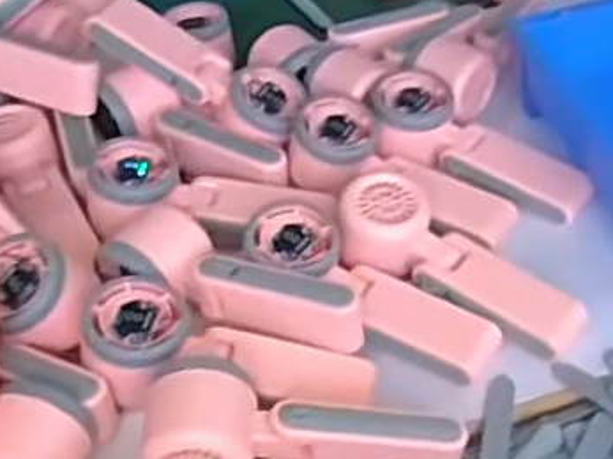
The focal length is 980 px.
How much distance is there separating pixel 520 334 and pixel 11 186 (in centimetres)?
35.1

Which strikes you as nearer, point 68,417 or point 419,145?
point 68,417

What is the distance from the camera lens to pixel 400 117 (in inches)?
26.62

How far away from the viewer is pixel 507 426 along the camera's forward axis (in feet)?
1.80

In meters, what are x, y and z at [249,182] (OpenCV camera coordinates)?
(-0.039, -0.033, 0.685)

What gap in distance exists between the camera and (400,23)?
763 millimetres

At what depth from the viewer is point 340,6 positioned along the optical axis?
1.01 metres

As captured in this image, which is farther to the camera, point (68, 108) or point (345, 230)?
point (68, 108)

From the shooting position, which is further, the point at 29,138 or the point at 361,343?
the point at 29,138

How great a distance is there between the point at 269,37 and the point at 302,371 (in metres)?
0.30

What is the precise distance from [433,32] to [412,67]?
0.06 meters

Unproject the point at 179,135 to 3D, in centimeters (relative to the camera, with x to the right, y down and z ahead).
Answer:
(-8.9, -6.7, 69.8)

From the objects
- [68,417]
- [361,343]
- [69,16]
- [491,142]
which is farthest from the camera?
[69,16]

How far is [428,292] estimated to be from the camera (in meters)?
0.60

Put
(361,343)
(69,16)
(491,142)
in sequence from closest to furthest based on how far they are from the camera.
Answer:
(361,343)
(491,142)
(69,16)

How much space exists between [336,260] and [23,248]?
18.1cm

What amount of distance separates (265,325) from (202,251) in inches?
2.54

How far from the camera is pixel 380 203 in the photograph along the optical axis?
61.6 cm

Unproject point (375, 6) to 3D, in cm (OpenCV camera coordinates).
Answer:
(6.8, -22.0, 96.0)

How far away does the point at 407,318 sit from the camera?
0.58 metres

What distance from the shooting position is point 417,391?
22.49 inches

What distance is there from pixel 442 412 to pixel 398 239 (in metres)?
0.11

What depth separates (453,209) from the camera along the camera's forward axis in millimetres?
656
